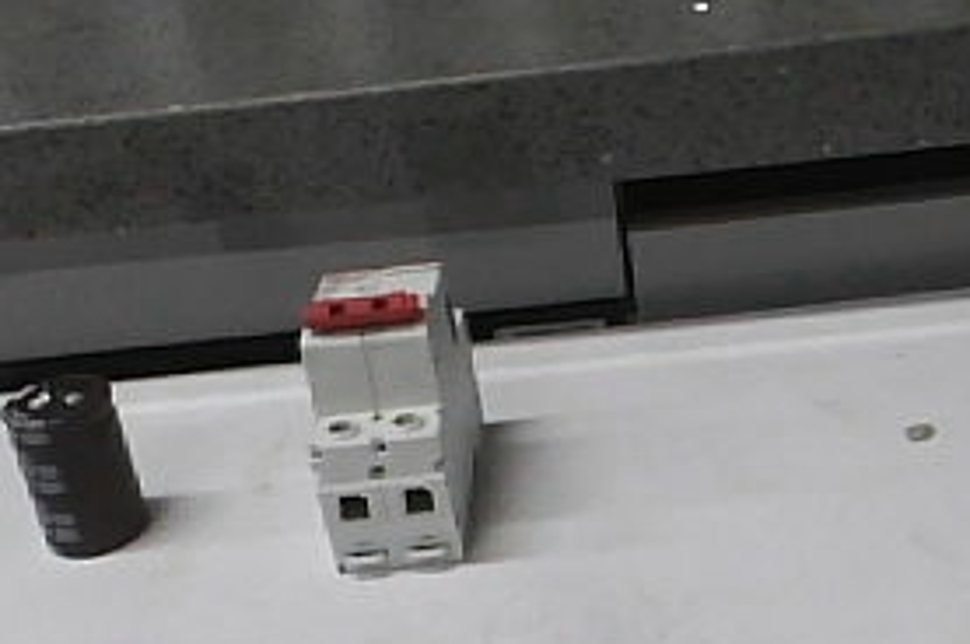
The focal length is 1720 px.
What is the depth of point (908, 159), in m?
0.570
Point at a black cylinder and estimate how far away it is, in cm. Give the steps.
Pixel: (68, 439)
Opposite edges: (49, 383), (108, 552)
Size in pixels = sqrt((108 - 49)^2 + (552 - 383)^2) = 179 px
True size ≈ 5.1 cm
Distance from the camera = focal length * true size / size in pixels = 1720 * 5.1 / 179 = 49.0 cm
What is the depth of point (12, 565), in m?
0.497
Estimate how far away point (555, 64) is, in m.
0.534
